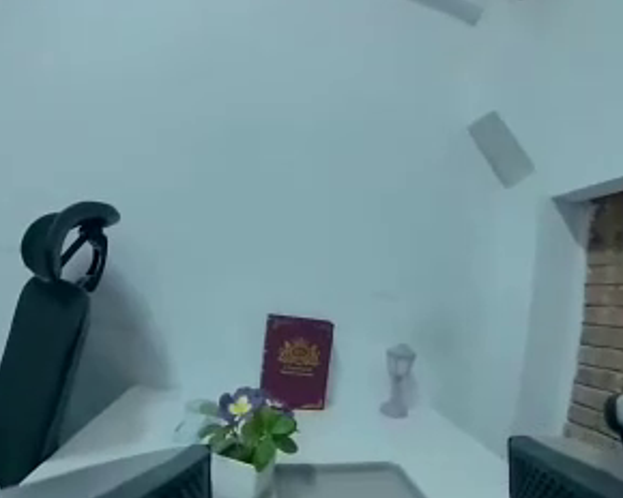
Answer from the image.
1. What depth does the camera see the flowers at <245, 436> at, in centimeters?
32.4 cm
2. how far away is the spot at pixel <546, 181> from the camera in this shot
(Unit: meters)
0.784 m
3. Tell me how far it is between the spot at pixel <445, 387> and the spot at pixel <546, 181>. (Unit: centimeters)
67.5 cm
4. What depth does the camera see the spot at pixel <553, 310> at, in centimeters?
73.3 cm
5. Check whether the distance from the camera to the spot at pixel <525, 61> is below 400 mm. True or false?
false
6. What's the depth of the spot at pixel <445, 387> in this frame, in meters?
0.819 m
